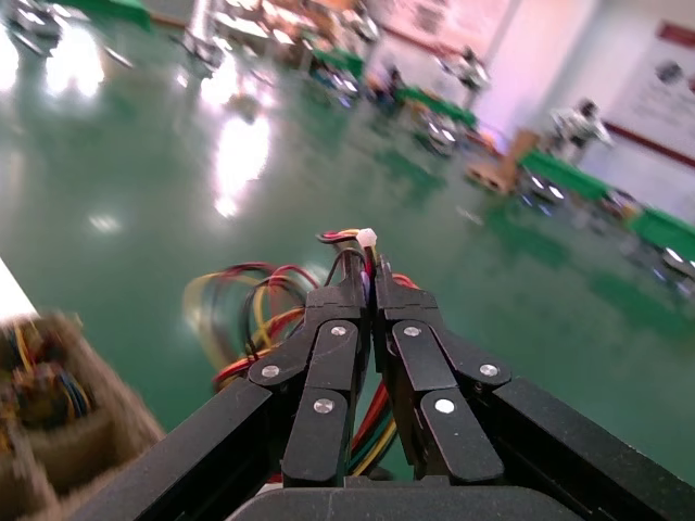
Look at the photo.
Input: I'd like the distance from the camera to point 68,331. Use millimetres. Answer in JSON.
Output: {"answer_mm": 558}
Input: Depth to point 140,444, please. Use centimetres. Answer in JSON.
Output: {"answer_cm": 50.6}
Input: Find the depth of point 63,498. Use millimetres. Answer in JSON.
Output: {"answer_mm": 473}
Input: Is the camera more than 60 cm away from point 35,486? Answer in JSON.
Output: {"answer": false}
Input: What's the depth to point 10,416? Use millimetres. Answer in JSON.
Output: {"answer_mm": 456}
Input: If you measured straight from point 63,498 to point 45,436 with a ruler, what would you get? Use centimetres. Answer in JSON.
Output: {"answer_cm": 6.9}
